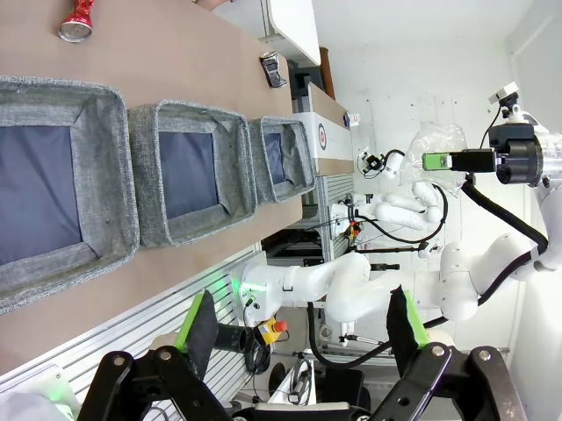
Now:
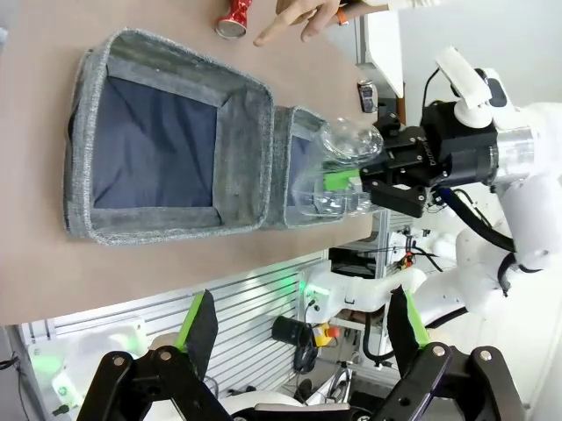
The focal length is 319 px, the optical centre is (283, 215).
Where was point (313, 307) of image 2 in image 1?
[253, 306]
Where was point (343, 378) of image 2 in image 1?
[304, 368]
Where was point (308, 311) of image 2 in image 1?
[248, 311]
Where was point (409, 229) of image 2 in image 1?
[351, 196]
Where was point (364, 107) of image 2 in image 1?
[271, 81]
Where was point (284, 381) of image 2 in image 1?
[241, 385]
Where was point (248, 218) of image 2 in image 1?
[122, 248]
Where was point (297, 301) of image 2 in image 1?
[233, 303]
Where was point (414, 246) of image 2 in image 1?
[356, 215]
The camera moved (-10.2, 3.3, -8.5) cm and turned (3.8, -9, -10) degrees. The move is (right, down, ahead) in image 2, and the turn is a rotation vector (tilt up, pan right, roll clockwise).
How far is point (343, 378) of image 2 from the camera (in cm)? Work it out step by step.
In image 1: (304, 368)
Lens distortion: too large to triangulate
Depth ≈ 120.2 cm
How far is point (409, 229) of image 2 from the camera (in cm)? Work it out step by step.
In image 1: (351, 196)
Lens distortion: too large to triangulate
Depth ≈ 264.1 cm
